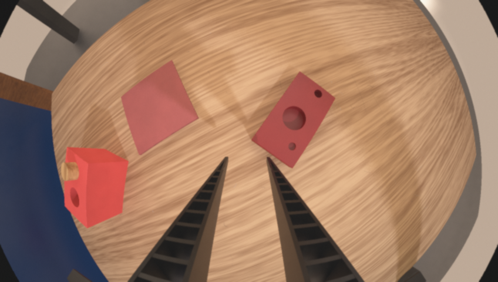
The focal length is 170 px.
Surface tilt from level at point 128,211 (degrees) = 0
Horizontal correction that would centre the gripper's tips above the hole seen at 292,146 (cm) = 4.5
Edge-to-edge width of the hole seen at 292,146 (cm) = 0.8
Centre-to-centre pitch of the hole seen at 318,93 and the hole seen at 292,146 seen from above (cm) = 6.4
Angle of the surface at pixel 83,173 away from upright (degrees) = 89
